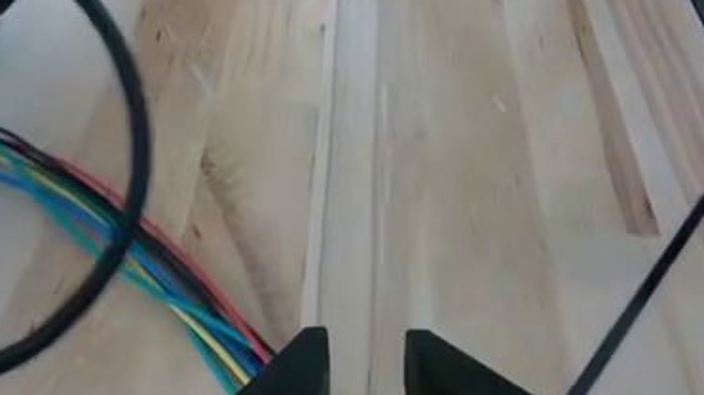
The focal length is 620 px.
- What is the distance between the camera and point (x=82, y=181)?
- 24.0 centimetres
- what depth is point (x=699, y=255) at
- 25.0 centimetres
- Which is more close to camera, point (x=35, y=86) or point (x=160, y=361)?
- point (x=160, y=361)
